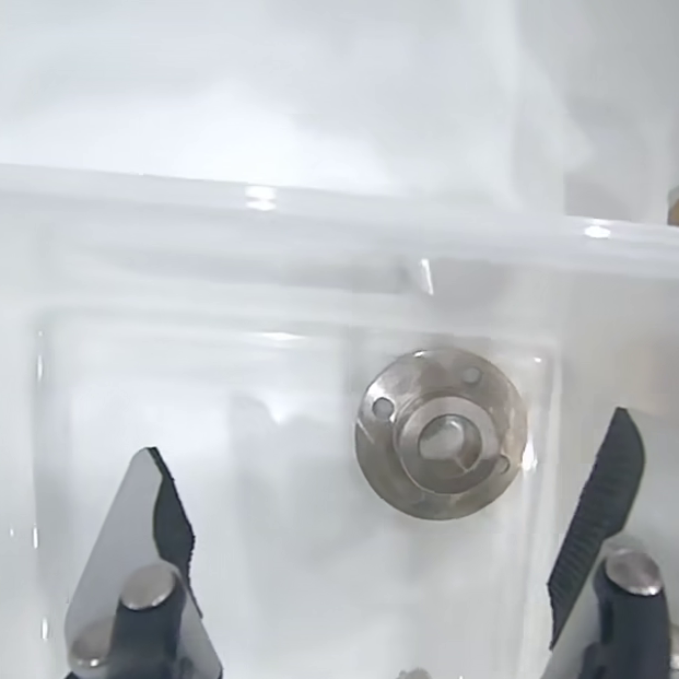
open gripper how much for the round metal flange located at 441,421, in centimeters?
About 6.0 centimeters.
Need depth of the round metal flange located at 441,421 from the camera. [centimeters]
About 18.4 centimeters.
